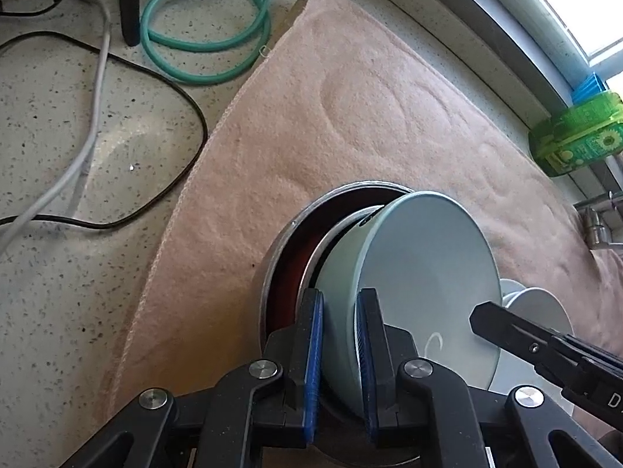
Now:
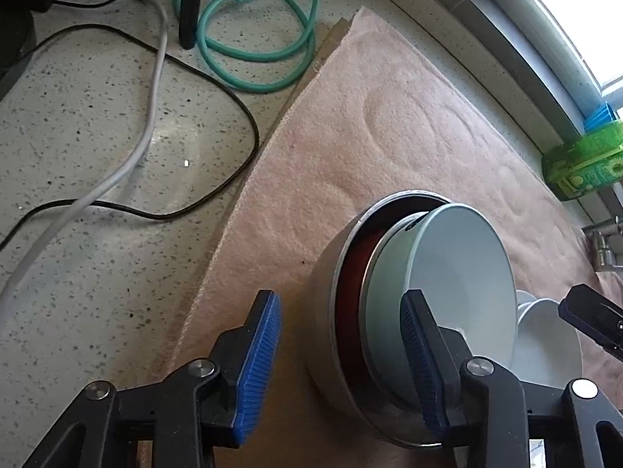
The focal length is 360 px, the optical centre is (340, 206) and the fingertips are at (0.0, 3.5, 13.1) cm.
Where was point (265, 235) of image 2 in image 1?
[209, 239]
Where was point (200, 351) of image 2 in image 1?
[146, 368]
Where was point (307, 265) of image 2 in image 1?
[258, 269]
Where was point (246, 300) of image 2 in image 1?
[192, 311]
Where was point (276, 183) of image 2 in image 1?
[220, 182]
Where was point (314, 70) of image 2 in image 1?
[262, 56]
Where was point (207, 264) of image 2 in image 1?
[147, 275]
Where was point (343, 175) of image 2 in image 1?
[298, 167]
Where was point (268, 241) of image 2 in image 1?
[213, 246]
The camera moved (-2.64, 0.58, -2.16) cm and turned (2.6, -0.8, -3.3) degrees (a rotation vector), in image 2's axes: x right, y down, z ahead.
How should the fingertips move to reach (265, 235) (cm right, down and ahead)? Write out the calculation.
Same point in image 1: (209, 239)
Lens distortion: too large to triangulate
Depth ≈ 21.1 cm
Right of the camera = (x − centre x) × depth ÷ focal length = (265 − 340) × 21.1 ÷ 360 = -4.4 cm
Down from the camera = (y − centre y) × depth ÷ focal length = (235 − 206) × 21.1 ÷ 360 = 1.7 cm
Offset = (right, down, depth) − fingertips = (-4.4, 1.7, 21.1) − (0.0, 3.5, 13.1) = (-4.4, -1.8, 8.0) cm
Would the fingertips close on that exact spot? no
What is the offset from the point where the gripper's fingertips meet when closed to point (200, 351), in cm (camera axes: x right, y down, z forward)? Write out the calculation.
Same point in image 1: (146, 368)
Lens distortion: too large to triangulate
Depth ≈ 16.7 cm
Right of the camera ≈ -7.3 cm
Down from the camera ≈ 7.6 cm
Offset = (right, down, depth) − fingertips = (-7.3, 7.6, 16.7) − (0.0, 3.5, 13.1) = (-7.3, 4.1, 3.6) cm
Would the fingertips close on that exact spot? no
